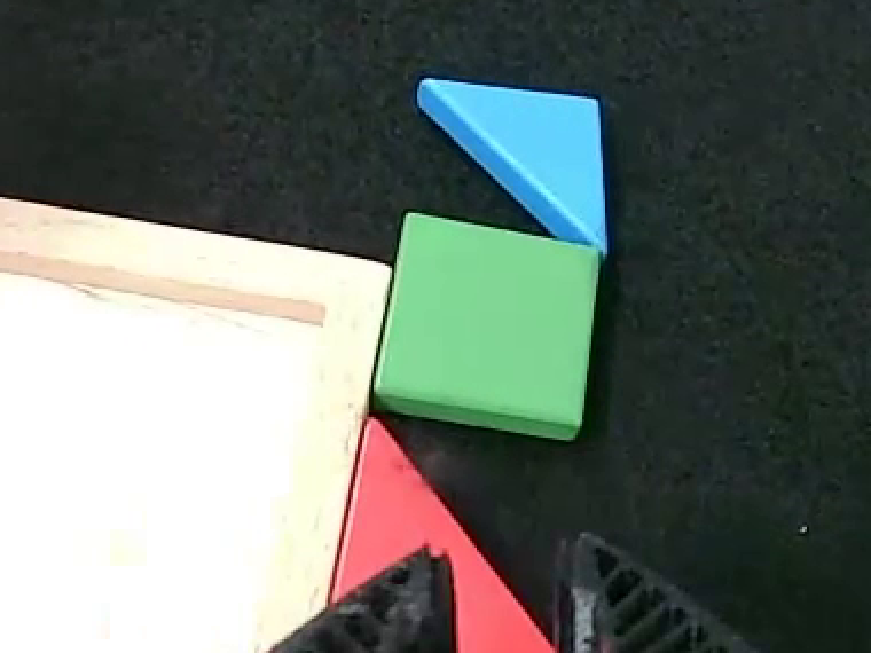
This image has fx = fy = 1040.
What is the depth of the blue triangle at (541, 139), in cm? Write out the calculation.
Real size ~ 2.4 cm
Opposite edges: (498, 185), (582, 97)
Size in pixels = sqrt((582 - 498)**2 + (185 - 97)**2) = 122 px
Depth = focal length * real size / size in pixels = 1040 * 2.4 / 122 = 20.5 cm
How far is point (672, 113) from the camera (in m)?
0.21
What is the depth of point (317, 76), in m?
0.20
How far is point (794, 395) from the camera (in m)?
0.19
